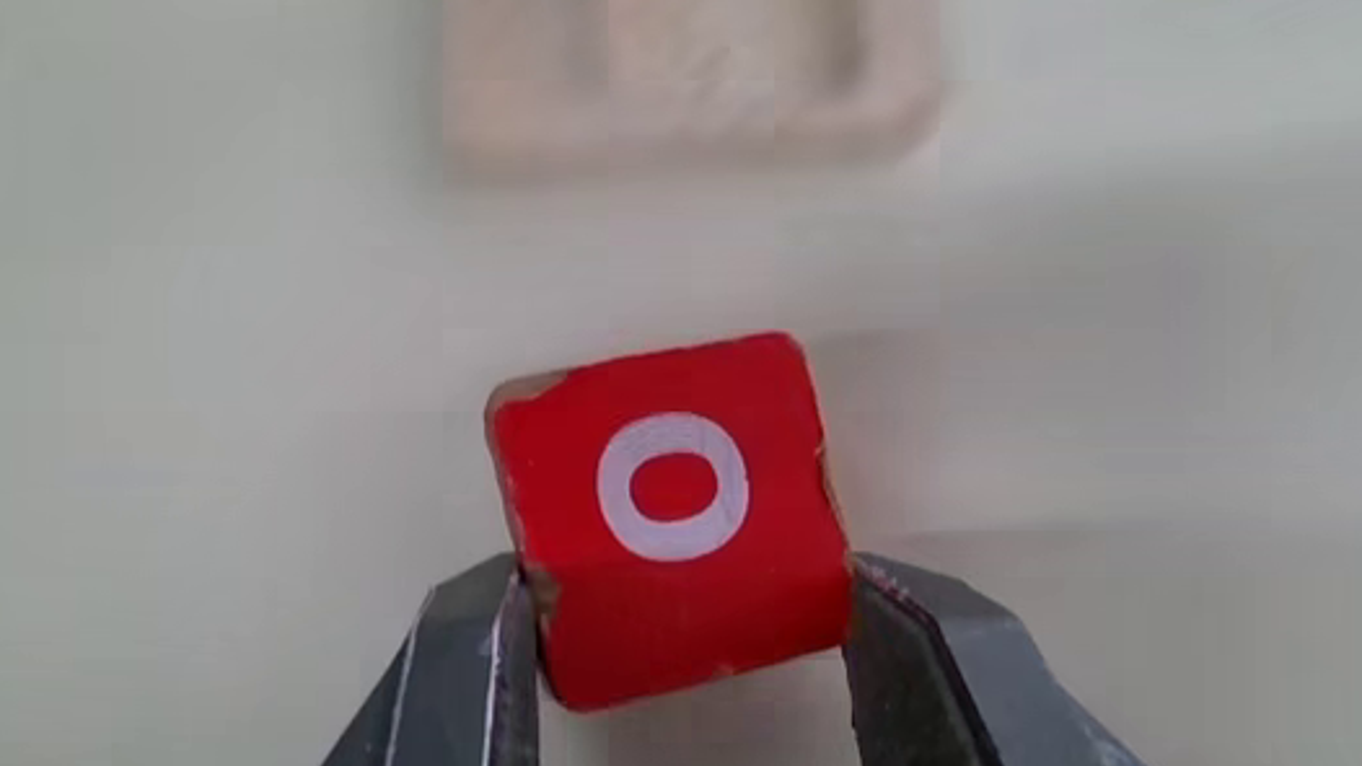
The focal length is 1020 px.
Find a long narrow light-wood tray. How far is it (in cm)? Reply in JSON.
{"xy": [612, 37], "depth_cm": 12.0}
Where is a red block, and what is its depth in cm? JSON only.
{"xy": [664, 477], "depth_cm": 9.7}
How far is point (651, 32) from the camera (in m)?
0.119
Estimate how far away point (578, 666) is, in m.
0.096
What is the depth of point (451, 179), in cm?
12.0
